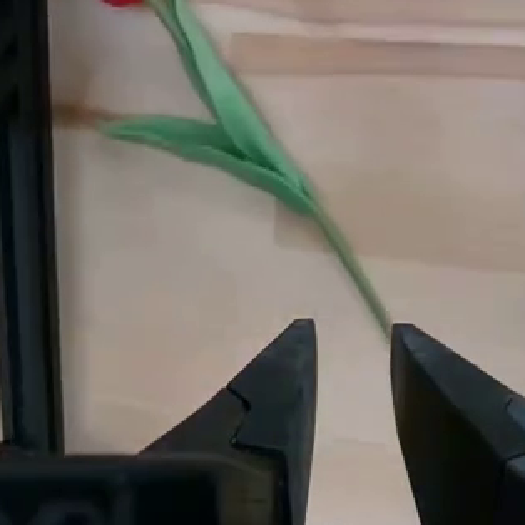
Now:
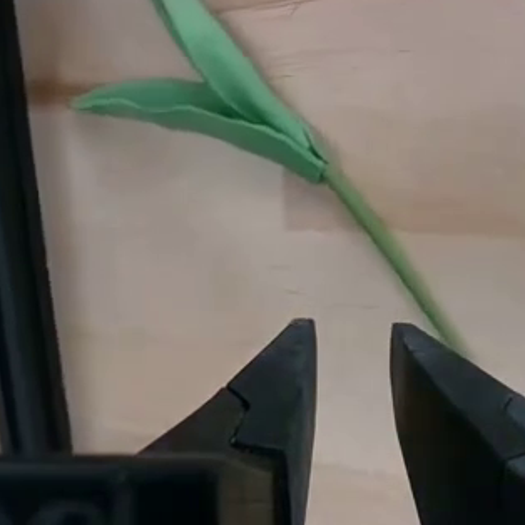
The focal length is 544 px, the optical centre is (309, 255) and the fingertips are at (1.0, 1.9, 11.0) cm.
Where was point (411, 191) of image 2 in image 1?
[373, 227]
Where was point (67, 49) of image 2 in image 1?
[95, 84]
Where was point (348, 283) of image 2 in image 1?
[320, 293]
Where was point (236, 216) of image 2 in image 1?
[233, 234]
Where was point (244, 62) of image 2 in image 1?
[255, 118]
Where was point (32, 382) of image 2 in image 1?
[38, 362]
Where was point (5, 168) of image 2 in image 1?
[32, 177]
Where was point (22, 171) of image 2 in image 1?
[44, 180]
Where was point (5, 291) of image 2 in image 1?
[22, 283]
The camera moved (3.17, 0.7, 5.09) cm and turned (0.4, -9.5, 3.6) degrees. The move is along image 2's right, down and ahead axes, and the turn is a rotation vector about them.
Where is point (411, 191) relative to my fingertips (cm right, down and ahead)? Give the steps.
Same point in image 1: (373, 227)
Lens distortion: small
Without the rotation = (373, 227) rotated by (-0.4, 9.5, -3.6) degrees = (465, 223)
Parallax in x = 465 - 411 = 54 px
Pixels from centre = 465 - 309 = 156 px
Depth = (focal length * move right - pixels from centre * move ahead) / parallax = (544 * 3.17 - 156 * 5.09) / 54 = (1724.48 - 794.04) / 54 = 930.44 / 54 = 17.2 cm
Right of the camera = (x - centre x) * depth / focal length = (411 - 309) * 17.2 / 544 = 3.2 cm
Down from the camera = (y - centre y) * depth / focal length = (191 - 255) * 17.2 / 544 = -2.0 cm
Offset = (right, down, depth) - fingertips = (3.2, -2.0, 17.2) - (1.0, 1.9, 11.0) = (2.2, -3.9, 6.2) cm
Is that point where the fingertips would close? no
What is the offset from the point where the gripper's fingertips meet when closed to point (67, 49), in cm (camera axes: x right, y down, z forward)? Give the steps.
Same point in image 1: (95, 84)
Lens distortion: small
Without the rotation = (95, 84) rotated by (-0.4, 9.5, -3.6) degrees = (184, 107)
Parallax in x = 184 - 67 = 117 px
Pixels from centre = 184 - 309 = -125 px
Depth = (focal length * move right - pixels from centre * move ahead) / parallax = (544 * 3.17 - (-125) * 5.09) / 117 = (1724.48 - (-636.25)) / 117 = 2360.73 / 117 = 20.2 cm
Right of the camera = (x - centre x) * depth / focal length = (67 - 309) * 20.2 / 544 = -9.0 cm
Down from the camera = (y - centre y) * depth / focal length = (49 - 255) * 20.2 / 544 = -7.6 cm
Offset = (right, down, depth) - fingertips = (-9.0, -7.6, 20.2) - (1.0, 1.9, 11.0) = (-10.0, -9.5, 9.2) cm
Is that point where the fingertips would close? no
